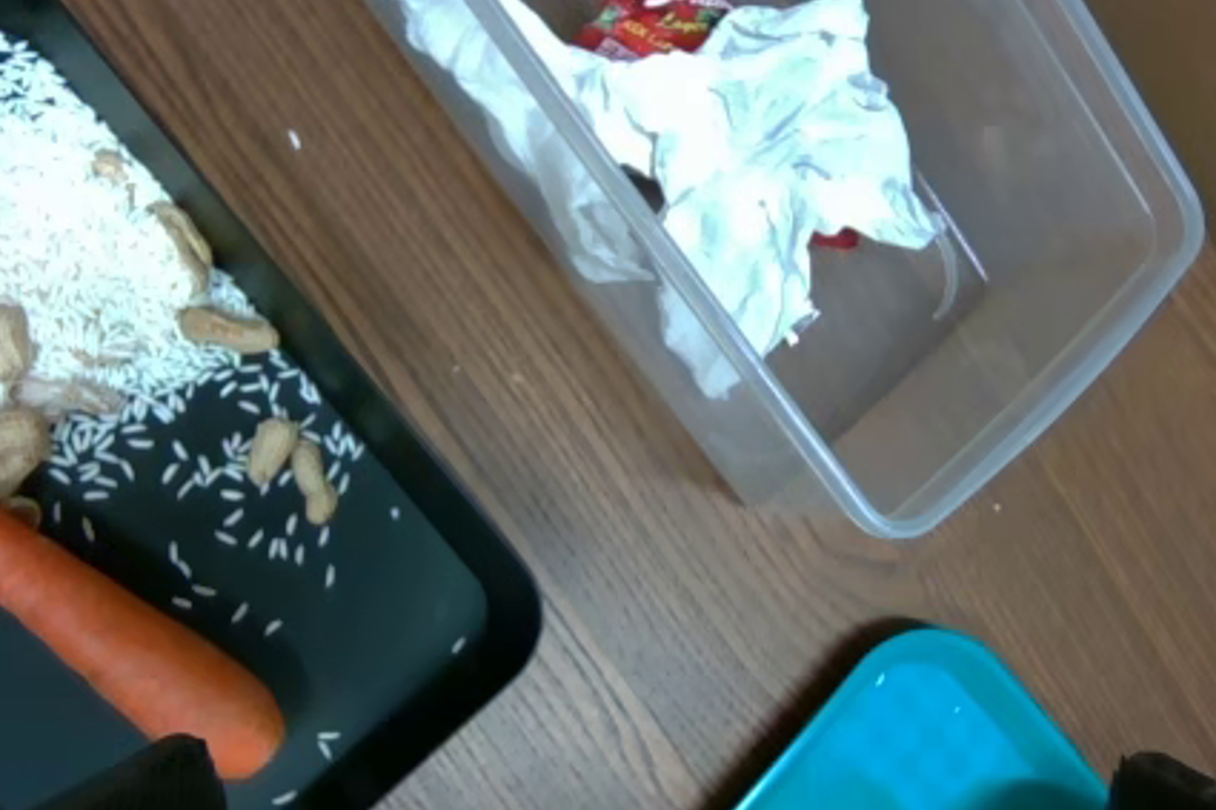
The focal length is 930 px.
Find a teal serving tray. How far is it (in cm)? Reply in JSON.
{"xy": [934, 759], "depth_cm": 38.7}
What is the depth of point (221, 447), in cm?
29.9
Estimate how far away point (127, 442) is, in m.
0.290
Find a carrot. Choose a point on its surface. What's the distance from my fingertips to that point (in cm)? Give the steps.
Where the fingertips would meet: at (658, 791), depth ≈ 9.5 cm
Carrot: at (153, 668), depth ≈ 26.3 cm
Forward = object depth - fingertip depth = 26.3 - 9.5 = 16.8 cm
Right of the fingertips ≈ -14.6 cm
Down from the fingertips ≈ 2.5 cm
Distance = √(forward² + right² + down²) = √(16.8² + (-14.6)² + 2.5²) = 22.4 cm
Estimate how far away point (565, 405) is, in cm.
34.5
